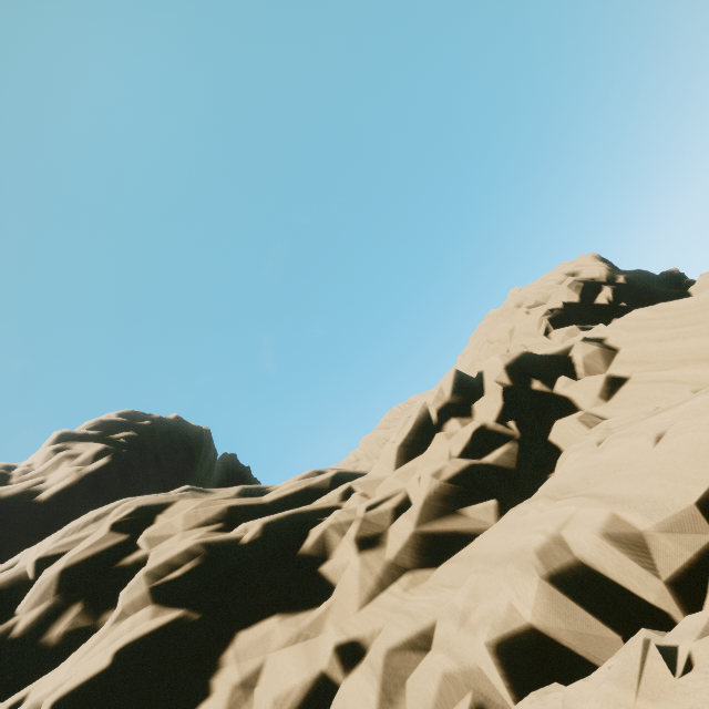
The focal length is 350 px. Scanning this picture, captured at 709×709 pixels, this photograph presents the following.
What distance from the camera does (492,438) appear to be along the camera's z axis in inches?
452

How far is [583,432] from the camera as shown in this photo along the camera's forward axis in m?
10.4

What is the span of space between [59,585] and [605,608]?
14.3m

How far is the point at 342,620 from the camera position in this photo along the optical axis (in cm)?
789

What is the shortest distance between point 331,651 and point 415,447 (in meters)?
6.91

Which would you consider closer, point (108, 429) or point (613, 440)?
point (613, 440)

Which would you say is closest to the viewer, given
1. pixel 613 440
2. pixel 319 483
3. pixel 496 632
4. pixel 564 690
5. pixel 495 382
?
pixel 564 690

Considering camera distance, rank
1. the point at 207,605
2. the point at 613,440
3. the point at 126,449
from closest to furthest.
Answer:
the point at 613,440, the point at 207,605, the point at 126,449

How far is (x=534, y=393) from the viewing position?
12250 millimetres

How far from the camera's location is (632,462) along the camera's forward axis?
688cm

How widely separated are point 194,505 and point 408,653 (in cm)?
909

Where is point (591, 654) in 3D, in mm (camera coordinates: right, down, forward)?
(3357, 4253, 5031)

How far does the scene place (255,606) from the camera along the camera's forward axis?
8.99m

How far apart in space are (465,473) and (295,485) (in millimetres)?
6859

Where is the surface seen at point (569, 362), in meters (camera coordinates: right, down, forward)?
(7.66, 0.30, 12.61)

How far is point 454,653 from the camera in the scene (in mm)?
5832

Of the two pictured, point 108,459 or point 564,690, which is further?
point 108,459

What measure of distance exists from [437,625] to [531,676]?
173 centimetres

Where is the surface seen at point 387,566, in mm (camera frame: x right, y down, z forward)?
(804, 5218, 8719)

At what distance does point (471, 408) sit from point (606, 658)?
8193mm

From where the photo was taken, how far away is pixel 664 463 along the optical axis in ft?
19.8

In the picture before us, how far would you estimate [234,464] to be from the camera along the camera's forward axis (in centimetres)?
5472

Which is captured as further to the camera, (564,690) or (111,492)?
(111,492)
